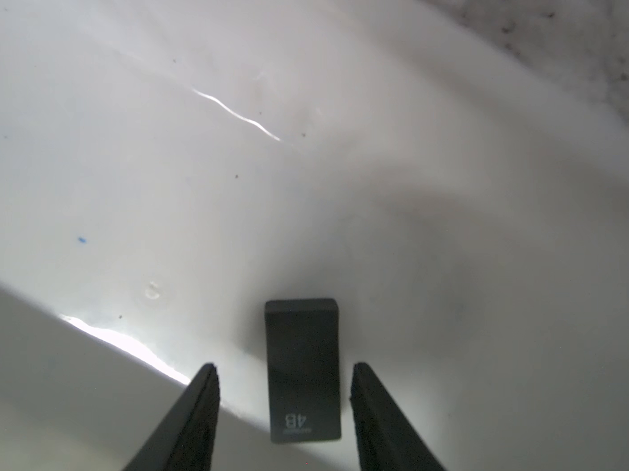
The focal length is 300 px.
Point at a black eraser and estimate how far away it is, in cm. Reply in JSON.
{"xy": [302, 321], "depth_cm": 9.9}
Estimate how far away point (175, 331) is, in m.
0.109
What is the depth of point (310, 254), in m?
0.104
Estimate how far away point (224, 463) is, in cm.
11.4
